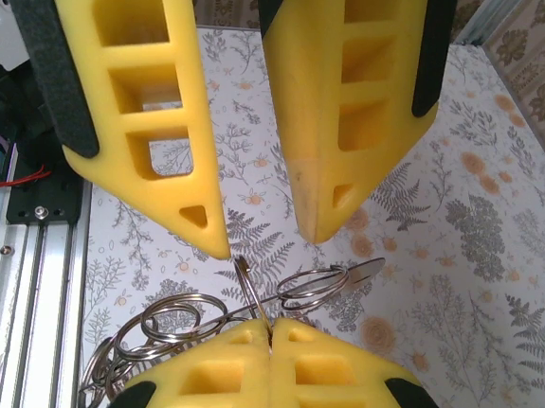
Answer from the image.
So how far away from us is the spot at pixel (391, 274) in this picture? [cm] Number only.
45.9
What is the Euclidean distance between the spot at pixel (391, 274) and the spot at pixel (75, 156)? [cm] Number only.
44.5
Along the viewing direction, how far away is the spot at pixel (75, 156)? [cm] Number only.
6.4
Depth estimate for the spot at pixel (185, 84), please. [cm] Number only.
6.2
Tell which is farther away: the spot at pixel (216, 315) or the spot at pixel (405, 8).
spot at pixel (216, 315)
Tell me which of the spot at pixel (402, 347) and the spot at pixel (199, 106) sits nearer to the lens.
spot at pixel (199, 106)
